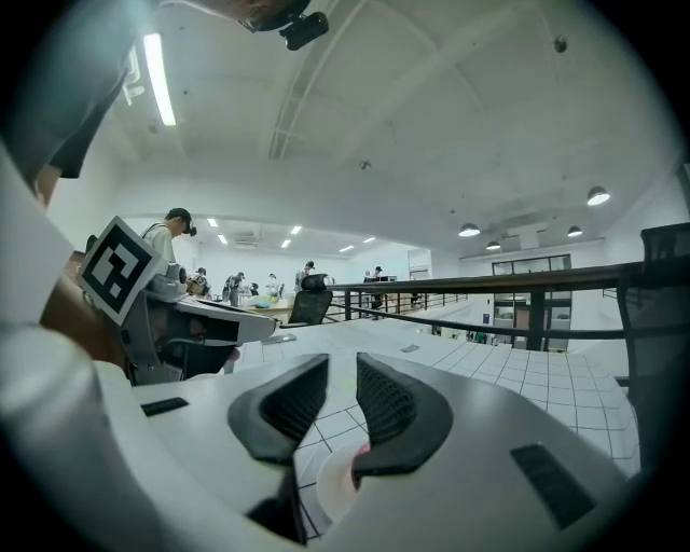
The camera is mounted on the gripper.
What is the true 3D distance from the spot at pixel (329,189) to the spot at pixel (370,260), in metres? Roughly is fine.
2.85 metres
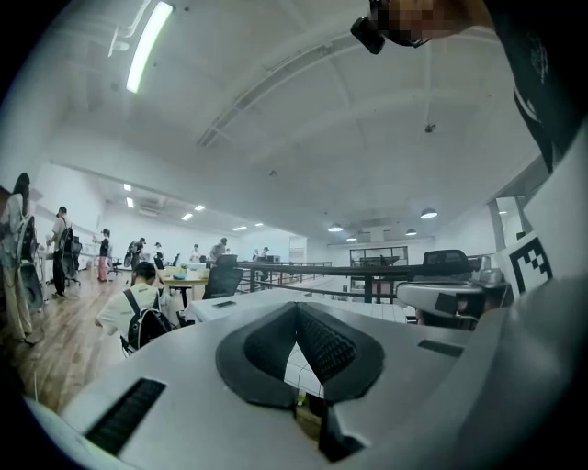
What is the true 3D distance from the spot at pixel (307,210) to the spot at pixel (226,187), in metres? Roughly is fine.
3.36 metres
